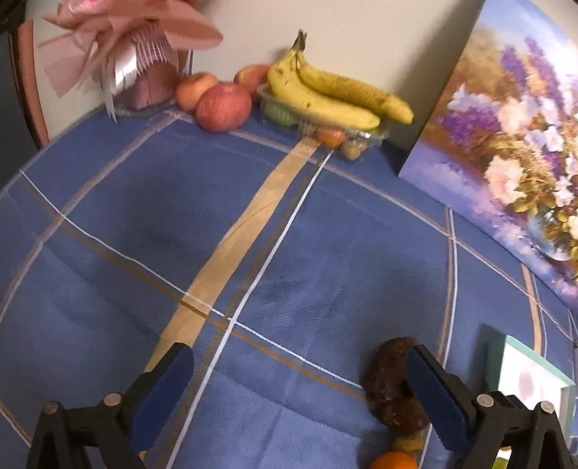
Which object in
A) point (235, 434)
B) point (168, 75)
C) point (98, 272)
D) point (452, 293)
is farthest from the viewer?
point (168, 75)

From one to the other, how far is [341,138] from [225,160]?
15.6 centimetres

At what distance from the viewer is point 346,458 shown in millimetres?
134

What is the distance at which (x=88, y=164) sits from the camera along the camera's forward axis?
0.257m

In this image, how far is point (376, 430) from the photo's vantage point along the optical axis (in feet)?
0.494

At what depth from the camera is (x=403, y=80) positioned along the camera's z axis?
0.324m

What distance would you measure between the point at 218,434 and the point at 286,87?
0.378 m

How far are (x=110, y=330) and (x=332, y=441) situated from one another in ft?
0.638

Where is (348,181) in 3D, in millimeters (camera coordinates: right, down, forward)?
(74, -67, 311)

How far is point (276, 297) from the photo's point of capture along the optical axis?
0.205 meters

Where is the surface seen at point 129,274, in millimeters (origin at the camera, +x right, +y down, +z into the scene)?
(-139, 30, 190)

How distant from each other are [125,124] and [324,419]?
453 millimetres

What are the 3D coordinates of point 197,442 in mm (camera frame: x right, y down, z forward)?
(-67, 142, 126)

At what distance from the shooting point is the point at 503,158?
26.2 centimetres

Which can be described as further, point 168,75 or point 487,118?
point 168,75

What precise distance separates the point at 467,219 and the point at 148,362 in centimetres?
44.6

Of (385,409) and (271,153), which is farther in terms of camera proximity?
(271,153)

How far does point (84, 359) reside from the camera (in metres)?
0.138

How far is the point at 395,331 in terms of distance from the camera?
0.674ft

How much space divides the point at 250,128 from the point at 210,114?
0.220ft

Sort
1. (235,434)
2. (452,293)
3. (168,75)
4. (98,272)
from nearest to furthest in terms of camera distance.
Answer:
(235,434) < (98,272) < (452,293) < (168,75)

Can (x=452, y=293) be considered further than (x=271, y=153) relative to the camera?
No

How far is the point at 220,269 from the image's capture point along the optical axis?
210mm
